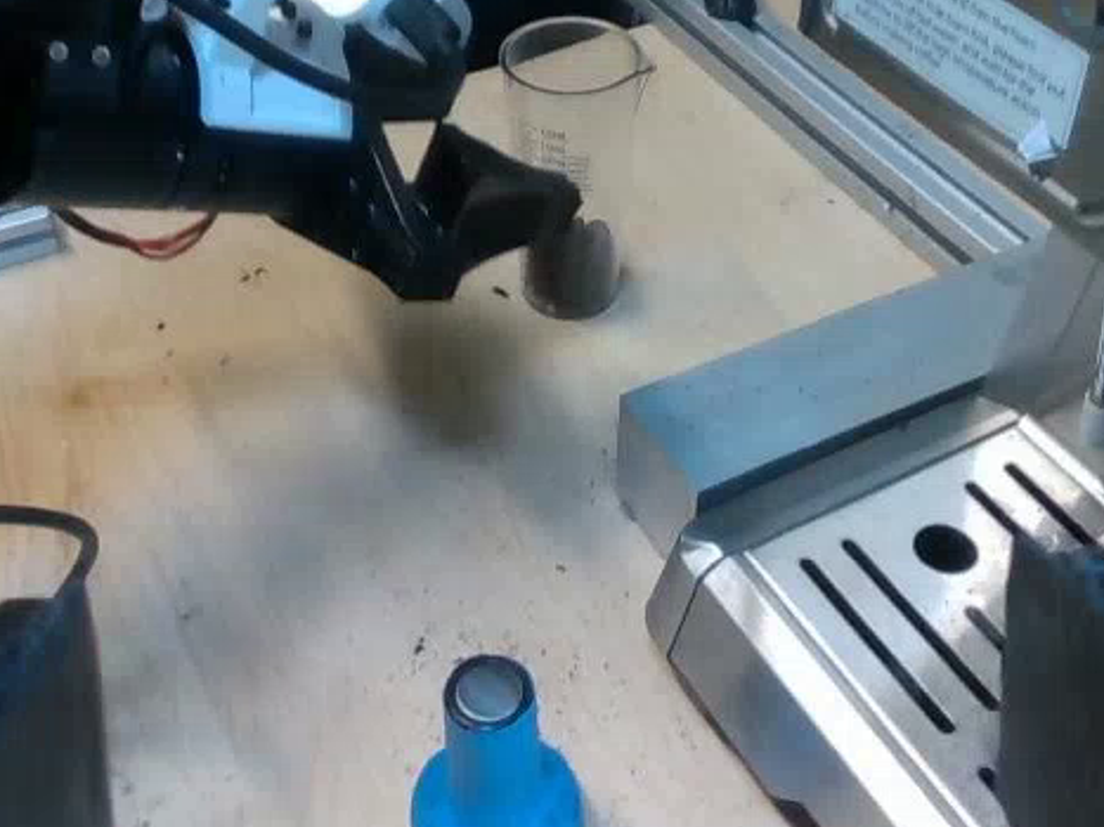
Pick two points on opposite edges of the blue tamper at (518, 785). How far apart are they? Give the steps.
Real size ≈ 4.7 cm
Edges: (430, 758), (581, 804)
Size in pixels = √((581 − 430)² + (804 − 758)²) = 158 px
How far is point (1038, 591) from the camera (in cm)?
10.2
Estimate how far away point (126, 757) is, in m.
0.449
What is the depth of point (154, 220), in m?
0.650
